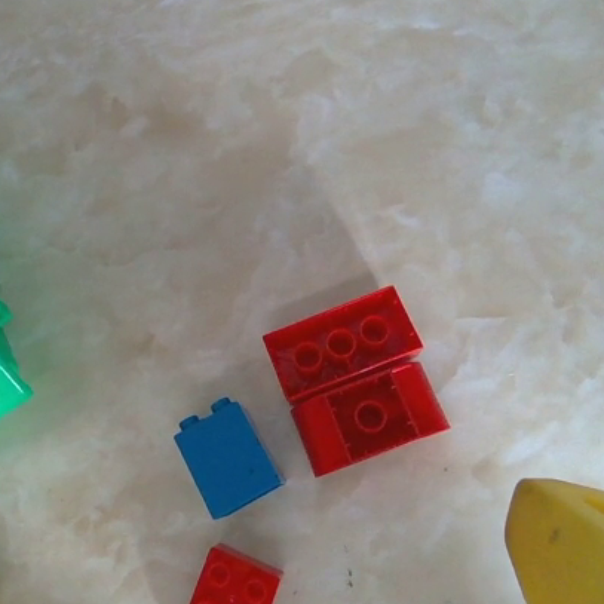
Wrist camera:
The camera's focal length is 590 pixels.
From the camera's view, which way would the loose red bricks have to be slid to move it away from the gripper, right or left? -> right
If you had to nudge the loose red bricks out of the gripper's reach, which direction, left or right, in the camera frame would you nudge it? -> right
